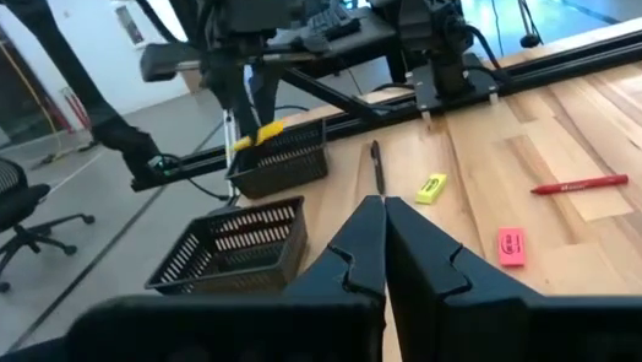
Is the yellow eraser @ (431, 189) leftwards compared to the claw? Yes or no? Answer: No
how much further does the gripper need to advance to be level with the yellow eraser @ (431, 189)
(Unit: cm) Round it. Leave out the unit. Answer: 32
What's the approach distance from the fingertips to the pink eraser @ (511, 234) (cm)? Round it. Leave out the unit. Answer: 22
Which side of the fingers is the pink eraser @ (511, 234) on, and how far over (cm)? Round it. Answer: 14 to the right
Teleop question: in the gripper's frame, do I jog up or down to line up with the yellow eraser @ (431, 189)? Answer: down
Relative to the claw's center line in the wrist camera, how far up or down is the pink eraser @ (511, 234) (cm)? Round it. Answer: 15 down
